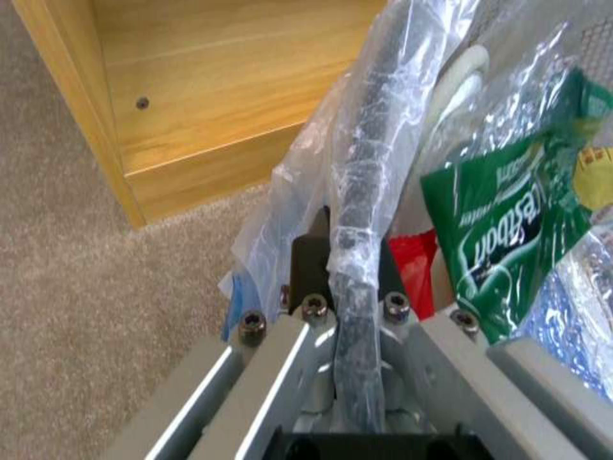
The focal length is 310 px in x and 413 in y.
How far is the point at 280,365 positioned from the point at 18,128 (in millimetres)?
526

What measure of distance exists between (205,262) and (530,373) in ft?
1.245

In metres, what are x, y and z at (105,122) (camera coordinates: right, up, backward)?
(-0.190, 0.077, -0.294)

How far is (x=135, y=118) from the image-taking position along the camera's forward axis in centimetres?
35.1

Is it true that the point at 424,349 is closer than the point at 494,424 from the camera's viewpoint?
No

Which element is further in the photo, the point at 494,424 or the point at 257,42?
the point at 257,42

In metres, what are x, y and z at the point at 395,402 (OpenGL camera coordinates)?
(0.028, -0.040, -0.098)

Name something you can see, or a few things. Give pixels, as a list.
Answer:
- red wrapper (414,268)

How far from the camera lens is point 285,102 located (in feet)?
1.297

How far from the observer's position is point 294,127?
388 mm

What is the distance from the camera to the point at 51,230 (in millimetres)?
383

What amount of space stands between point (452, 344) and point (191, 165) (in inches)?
13.30

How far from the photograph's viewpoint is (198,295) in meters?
0.390

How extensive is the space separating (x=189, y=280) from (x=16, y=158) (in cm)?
25.8

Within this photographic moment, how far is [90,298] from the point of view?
36.6 cm

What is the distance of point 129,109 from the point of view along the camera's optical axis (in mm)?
353

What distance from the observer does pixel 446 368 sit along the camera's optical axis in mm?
75

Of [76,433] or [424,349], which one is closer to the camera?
[424,349]
